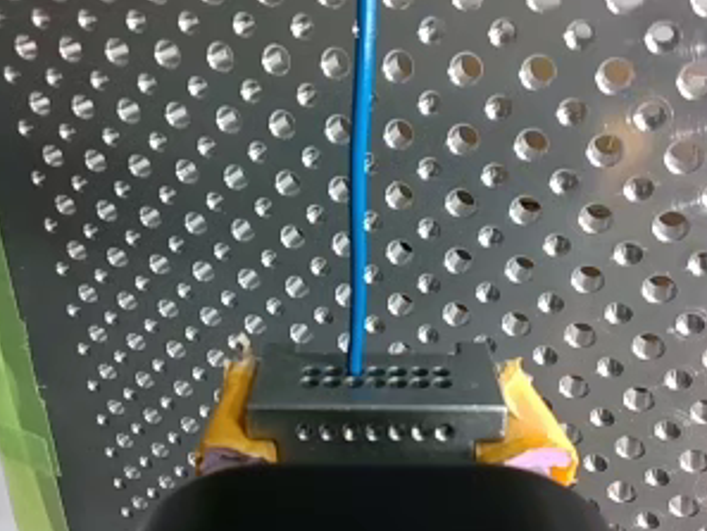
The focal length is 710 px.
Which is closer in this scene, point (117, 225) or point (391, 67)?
point (391, 67)

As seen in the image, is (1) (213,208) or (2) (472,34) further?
(1) (213,208)

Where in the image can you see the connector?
[377, 394]

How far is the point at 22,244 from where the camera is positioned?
1.010 feet

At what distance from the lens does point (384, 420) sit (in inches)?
4.05

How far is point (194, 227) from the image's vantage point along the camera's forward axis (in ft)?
0.884

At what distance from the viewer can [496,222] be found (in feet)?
0.724

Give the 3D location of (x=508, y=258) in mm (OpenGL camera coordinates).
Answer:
(49, 2, -224)

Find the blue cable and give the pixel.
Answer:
(360,160)

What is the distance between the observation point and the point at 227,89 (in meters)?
0.236

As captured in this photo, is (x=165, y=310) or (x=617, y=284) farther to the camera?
(x=165, y=310)

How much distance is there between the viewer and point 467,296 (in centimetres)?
23.6

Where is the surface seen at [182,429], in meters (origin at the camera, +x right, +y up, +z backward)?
(-0.077, -0.074, -0.323)

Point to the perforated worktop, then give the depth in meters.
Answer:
[629, 160], 0.198 meters

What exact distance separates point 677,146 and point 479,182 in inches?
2.16

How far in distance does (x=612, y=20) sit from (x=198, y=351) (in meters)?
0.198

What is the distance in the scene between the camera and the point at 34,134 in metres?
0.278

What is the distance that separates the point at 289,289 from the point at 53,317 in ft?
0.409

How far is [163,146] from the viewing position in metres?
0.259

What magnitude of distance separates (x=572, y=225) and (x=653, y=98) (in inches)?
1.63
